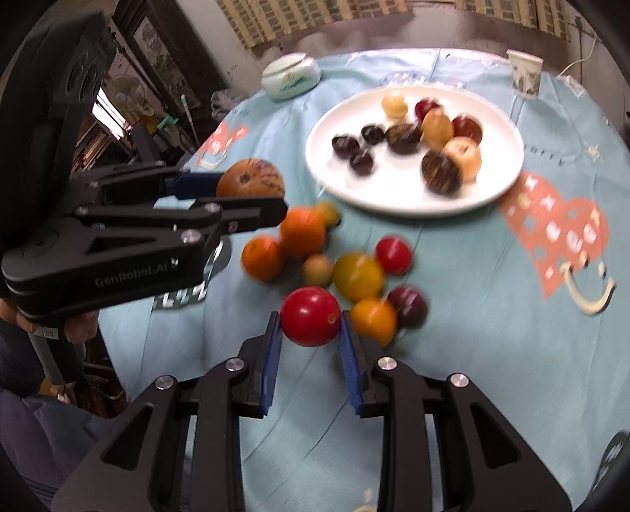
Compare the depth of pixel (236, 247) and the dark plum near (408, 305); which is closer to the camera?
The dark plum near (408, 305)

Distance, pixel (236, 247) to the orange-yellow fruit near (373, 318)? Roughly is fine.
18 centimetres

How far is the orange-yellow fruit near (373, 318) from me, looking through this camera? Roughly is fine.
15 centimetres

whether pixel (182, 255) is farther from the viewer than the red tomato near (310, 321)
No

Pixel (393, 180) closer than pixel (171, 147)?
Yes

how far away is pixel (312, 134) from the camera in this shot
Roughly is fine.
28 centimetres

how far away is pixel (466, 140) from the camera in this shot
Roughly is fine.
18 centimetres

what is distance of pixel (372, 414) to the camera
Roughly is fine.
6 centimetres

